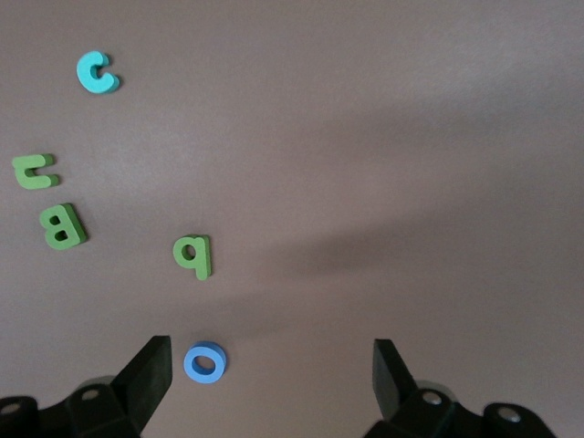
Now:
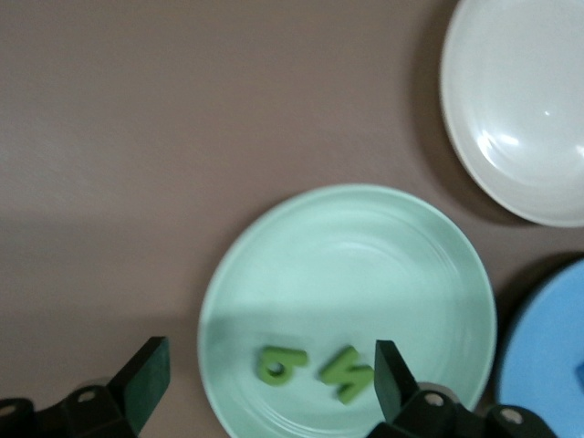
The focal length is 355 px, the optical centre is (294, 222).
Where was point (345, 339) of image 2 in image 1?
out of view
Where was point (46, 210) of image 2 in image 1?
[481, 170]
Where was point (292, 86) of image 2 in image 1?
out of view
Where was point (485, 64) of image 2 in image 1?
out of view
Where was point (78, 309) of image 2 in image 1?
[518, 249]
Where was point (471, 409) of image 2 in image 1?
on the gripper
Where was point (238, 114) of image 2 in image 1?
out of view
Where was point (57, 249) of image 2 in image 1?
[495, 202]
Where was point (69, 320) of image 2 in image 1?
[512, 260]
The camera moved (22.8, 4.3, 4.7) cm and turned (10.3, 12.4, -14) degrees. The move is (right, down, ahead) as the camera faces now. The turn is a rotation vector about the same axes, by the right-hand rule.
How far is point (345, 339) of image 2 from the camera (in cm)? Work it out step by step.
In image 1: out of view, so can't triangulate
Depth by eye ~ 24.7 cm
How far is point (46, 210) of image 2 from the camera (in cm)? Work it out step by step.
In image 1: (481, 170)
Lens distortion: small
With the camera's turn undone = (481, 170) rotated by (-10.3, -12.4, 14) degrees = (391, 269)
Disparity in x = 391 - 46 = 345 px
Pixels from centre = 391 - 294 = 97 px
Depth = (focal length * move right - pixels from centre * move ahead) / disparity = (355 * 22.8 - 97 * 4.7) / 345 = (8094 - 455.9) / 345 = 7638.1 / 345 = 22.1 cm
